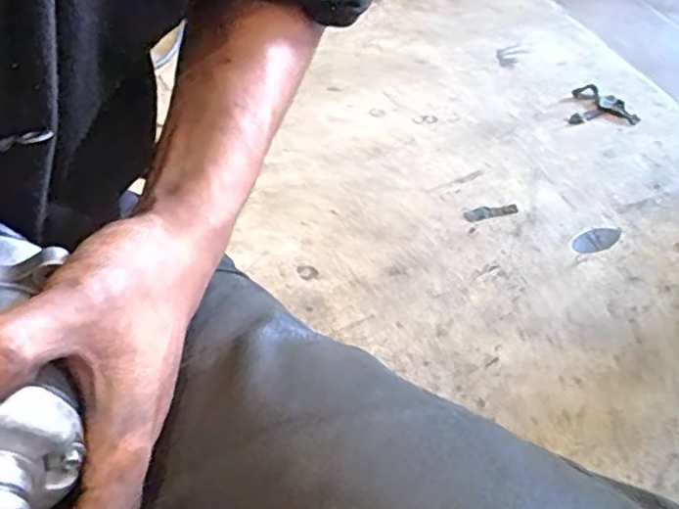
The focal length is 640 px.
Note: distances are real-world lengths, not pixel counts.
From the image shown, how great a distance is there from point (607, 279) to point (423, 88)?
42.1 centimetres

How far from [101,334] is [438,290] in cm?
54.8

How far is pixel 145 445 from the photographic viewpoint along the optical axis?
21.9 cm

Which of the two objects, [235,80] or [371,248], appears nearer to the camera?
[235,80]

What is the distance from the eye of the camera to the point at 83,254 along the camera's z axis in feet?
0.713

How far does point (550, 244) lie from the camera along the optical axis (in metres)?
0.769

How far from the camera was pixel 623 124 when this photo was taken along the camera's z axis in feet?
2.974

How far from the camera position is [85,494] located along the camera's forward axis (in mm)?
209

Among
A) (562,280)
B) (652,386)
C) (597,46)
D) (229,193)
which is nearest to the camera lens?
(229,193)

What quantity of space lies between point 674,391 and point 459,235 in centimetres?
28.6

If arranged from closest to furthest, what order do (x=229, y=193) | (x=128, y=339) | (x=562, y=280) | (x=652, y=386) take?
1. (x=128, y=339)
2. (x=229, y=193)
3. (x=652, y=386)
4. (x=562, y=280)

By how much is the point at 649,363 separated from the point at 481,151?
1.200 ft

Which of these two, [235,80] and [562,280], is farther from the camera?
[562,280]

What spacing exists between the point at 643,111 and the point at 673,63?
177 millimetres

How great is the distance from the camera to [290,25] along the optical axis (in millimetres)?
325

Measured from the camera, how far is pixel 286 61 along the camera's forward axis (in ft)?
1.054

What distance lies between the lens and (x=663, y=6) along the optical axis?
111.5 cm

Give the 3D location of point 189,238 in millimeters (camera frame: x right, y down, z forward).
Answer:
(-60, -6, 256)

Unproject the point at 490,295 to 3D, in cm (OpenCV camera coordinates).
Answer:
(16.9, 4.5, 71.4)

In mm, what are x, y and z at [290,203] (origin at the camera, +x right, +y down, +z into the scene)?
(-64, -67, 833)

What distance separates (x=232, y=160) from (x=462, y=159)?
639 mm

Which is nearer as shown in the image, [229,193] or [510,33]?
[229,193]

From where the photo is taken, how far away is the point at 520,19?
1095mm
